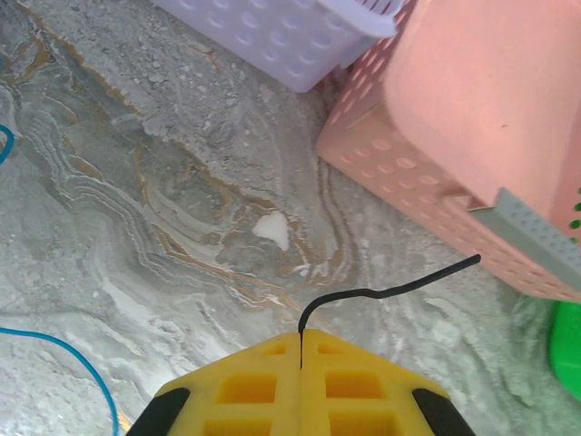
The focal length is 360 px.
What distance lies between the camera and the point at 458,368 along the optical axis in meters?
0.229

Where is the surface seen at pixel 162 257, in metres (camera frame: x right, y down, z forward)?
(-0.063, 0.019, 0.170)

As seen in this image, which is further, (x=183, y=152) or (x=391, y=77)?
(x=183, y=152)

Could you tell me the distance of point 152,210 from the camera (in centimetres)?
17.0

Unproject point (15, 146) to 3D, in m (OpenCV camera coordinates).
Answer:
(-0.121, -0.031, 0.152)

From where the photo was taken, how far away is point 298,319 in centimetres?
19.2

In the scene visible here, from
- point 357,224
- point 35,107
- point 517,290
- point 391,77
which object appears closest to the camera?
point 391,77

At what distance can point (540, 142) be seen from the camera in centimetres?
27.5

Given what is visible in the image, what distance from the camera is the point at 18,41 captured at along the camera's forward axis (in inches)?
6.16

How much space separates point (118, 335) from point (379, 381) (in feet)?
0.443

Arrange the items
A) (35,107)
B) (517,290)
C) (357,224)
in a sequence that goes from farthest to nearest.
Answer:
(517,290), (357,224), (35,107)

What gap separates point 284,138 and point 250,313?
97 millimetres

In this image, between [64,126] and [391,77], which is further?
[64,126]

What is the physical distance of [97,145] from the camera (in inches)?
6.46

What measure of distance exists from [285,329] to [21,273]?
12.3cm

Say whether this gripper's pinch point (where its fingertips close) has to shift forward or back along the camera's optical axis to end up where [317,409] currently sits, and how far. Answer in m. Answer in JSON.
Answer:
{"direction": "back", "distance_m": 0.035}

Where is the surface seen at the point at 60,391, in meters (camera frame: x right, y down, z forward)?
(-0.100, 0.073, 0.150)

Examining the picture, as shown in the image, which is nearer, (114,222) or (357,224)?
(114,222)

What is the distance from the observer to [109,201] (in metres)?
0.164

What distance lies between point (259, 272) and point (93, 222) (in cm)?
8.2

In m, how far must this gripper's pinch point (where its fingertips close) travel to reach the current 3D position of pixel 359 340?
0.123

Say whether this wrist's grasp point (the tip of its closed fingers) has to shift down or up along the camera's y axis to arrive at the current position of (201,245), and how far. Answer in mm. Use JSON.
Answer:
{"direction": "up", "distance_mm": 22}

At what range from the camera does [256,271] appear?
186 mm

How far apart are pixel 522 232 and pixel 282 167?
11.8cm

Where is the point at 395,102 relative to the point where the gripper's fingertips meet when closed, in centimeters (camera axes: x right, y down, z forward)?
(3.4, -7.6, 3.1)

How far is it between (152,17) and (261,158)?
3.51 inches

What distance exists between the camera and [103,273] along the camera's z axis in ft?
0.525
